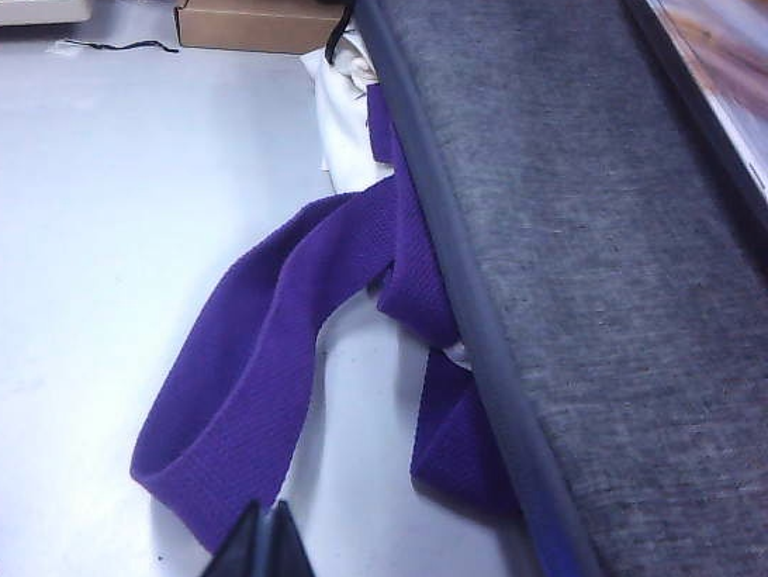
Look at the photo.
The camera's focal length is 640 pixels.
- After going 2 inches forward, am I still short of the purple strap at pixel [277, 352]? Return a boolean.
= True
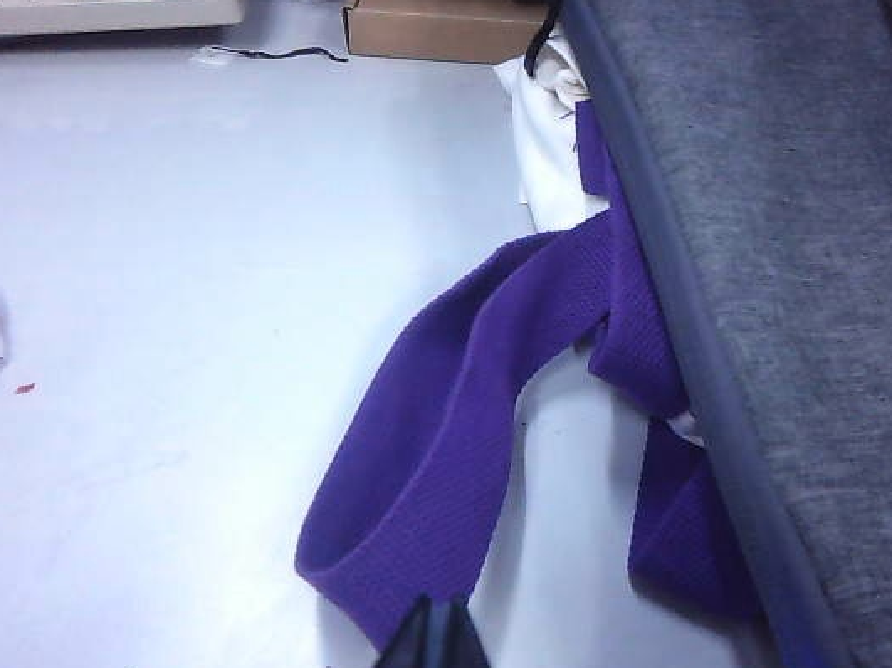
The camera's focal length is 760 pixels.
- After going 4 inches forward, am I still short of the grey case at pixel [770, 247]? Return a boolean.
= True
